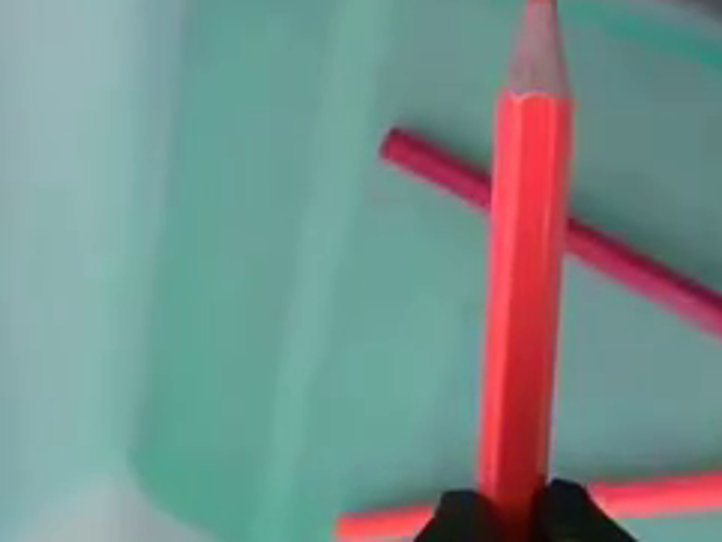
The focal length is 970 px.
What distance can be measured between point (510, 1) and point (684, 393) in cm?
8.3

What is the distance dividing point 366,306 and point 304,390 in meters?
0.03

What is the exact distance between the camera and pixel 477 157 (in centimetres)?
19.4

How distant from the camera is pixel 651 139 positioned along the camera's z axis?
0.18m

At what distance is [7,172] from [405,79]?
4.49 inches

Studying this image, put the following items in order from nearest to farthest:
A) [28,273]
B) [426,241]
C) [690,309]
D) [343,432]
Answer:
[690,309], [426,241], [343,432], [28,273]

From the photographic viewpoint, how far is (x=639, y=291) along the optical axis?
18.5cm

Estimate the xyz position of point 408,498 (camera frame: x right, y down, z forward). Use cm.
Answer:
(1.2, 5.5, 23.1)

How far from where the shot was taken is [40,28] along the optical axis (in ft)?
0.77

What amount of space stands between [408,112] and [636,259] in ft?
0.18

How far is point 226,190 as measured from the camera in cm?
22.5

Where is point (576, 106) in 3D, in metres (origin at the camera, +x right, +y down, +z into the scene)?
(0.040, -0.030, 0.183)

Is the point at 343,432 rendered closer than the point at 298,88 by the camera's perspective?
No

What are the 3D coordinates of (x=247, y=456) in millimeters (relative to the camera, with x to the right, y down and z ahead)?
(-29, 48, 251)

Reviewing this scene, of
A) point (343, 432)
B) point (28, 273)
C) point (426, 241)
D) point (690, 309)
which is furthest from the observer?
point (28, 273)

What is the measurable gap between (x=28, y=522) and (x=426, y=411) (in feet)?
0.50

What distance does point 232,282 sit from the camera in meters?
0.23

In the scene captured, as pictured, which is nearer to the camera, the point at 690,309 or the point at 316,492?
the point at 690,309

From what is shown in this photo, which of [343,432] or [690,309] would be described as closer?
[690,309]

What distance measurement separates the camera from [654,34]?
172 millimetres

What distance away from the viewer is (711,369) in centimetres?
18.7

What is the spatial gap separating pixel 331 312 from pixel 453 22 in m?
0.07

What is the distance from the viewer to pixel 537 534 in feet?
0.30
